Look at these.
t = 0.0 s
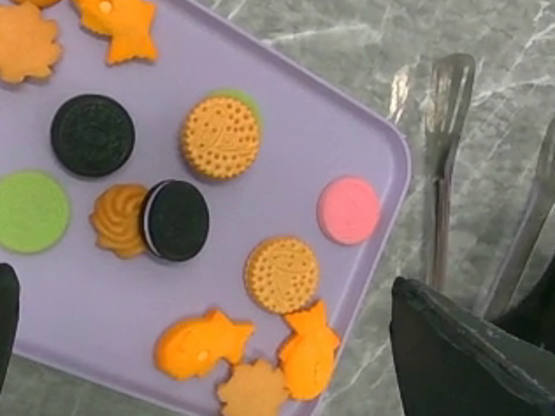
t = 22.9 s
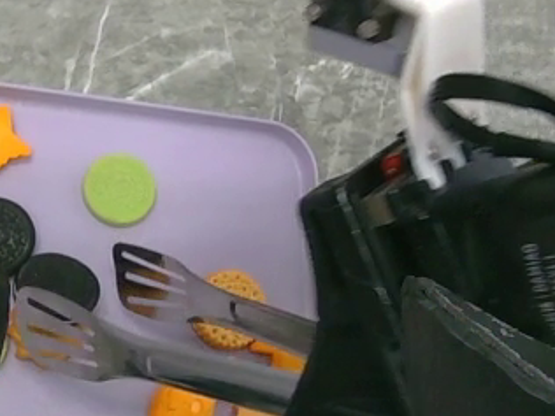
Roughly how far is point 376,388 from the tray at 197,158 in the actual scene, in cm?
about 25.1 cm
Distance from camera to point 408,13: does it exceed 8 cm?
yes
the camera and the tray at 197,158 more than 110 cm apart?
no
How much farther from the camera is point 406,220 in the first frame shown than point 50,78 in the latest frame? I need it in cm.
6.7 cm
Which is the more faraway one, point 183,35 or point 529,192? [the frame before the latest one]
point 529,192
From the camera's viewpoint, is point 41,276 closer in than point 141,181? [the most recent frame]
yes
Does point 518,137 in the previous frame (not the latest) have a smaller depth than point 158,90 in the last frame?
no
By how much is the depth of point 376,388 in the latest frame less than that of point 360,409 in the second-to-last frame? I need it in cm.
24.7 cm
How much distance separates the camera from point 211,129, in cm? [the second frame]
about 45.7 cm
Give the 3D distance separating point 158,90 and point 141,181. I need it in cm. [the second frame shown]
about 7.0 cm
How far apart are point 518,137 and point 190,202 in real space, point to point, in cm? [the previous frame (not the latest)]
about 27.7 cm
